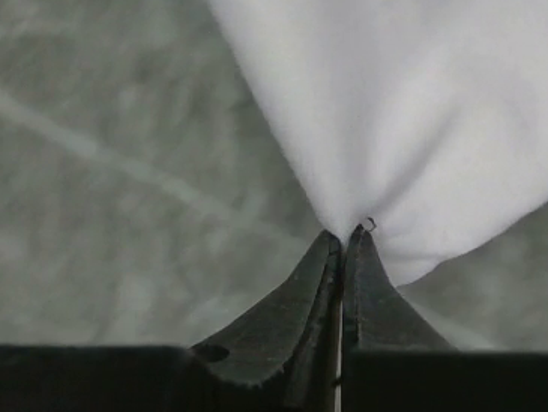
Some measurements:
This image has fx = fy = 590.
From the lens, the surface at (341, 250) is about 12.9 cm away.
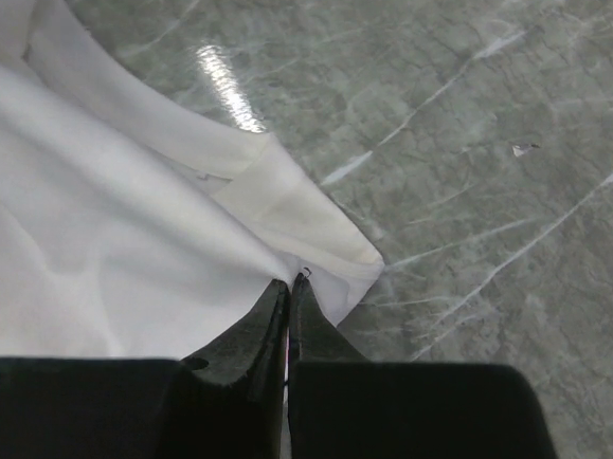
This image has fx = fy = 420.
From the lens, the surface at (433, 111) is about 23.4 cm away.
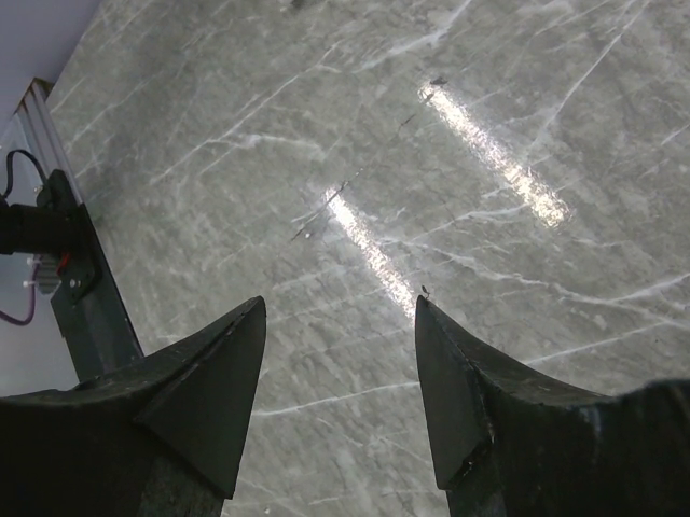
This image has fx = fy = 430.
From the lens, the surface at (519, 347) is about 27.9 cm away.
